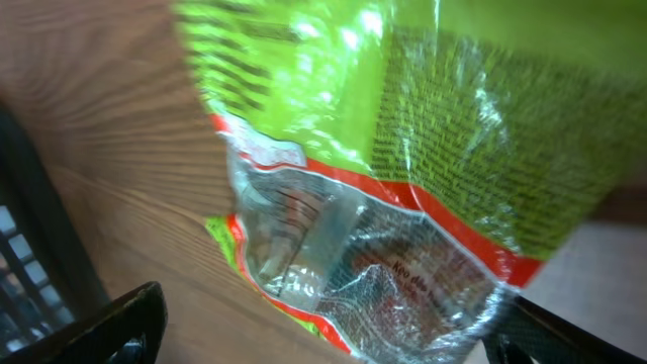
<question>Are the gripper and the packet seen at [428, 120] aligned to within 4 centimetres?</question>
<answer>No.</answer>
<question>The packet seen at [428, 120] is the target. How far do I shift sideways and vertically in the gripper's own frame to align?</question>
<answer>3.5 centimetres right / 4.4 centimetres up.</answer>
